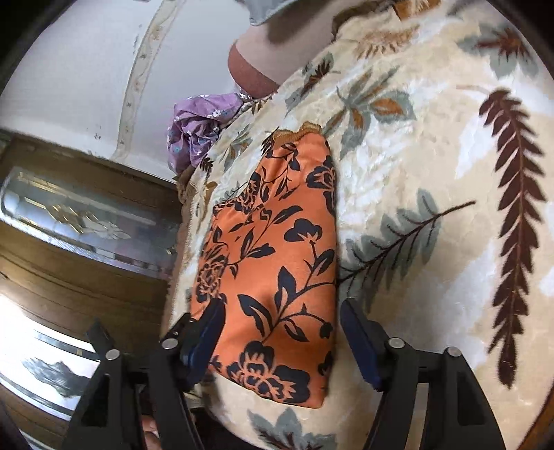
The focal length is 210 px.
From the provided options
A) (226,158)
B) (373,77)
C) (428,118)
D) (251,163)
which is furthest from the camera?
(226,158)

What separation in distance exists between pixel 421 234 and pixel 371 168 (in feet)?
0.276

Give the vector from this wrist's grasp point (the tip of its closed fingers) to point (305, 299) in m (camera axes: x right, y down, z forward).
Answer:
(0.017, 0.004, 0.021)

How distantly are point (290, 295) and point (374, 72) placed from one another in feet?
0.970

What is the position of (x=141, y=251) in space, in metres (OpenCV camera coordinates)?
(-0.760, 0.039, 0.983)

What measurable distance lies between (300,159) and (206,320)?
0.628ft

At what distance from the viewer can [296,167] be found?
22.1cm

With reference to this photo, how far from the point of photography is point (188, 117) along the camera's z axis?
0.523m

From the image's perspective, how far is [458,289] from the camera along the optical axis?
0.095 m

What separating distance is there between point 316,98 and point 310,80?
80mm

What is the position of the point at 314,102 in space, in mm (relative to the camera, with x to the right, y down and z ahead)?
(54, -231, 289)

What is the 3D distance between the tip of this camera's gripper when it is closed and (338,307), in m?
0.058

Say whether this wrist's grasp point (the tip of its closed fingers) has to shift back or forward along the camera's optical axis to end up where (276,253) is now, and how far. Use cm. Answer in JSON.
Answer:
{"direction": "forward", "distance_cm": 4.7}

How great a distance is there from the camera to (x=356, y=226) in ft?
0.579

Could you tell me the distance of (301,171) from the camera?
0.217 m

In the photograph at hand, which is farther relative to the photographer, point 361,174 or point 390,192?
point 361,174

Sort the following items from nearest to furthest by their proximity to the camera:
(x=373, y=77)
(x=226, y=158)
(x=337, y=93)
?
1. (x=373, y=77)
2. (x=337, y=93)
3. (x=226, y=158)

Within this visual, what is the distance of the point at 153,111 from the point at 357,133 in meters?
1.073

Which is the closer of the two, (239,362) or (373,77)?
(239,362)

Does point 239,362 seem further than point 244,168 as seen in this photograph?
No

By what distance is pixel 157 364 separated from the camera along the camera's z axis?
0.061 m

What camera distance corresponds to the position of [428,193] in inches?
5.07

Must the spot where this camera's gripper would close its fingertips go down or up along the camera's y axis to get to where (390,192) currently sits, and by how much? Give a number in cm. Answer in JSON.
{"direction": "up", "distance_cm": 7.9}

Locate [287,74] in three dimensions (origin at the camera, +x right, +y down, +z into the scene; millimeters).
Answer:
(17, -424, 410)

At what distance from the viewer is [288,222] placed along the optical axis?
0.188 metres

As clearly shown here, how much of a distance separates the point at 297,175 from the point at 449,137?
6.21 inches

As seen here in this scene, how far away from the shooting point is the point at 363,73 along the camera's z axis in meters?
0.212
